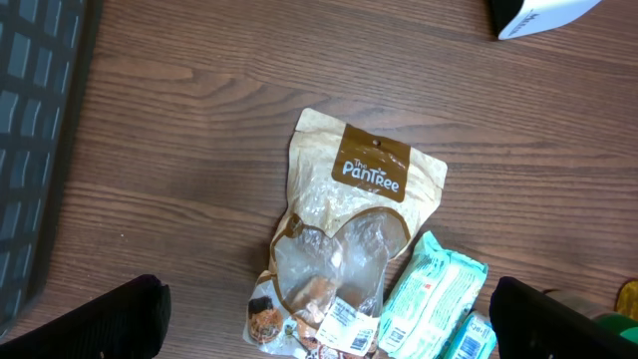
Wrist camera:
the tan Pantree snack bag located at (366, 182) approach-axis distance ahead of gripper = 185 mm
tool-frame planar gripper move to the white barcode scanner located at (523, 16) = Right: 182 mm, up: 78 mm
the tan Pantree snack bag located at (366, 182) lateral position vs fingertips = Right: 41 mm
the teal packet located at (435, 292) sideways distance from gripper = Right: 108 mm
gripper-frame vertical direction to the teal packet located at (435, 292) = Down
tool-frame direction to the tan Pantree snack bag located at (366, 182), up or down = Down
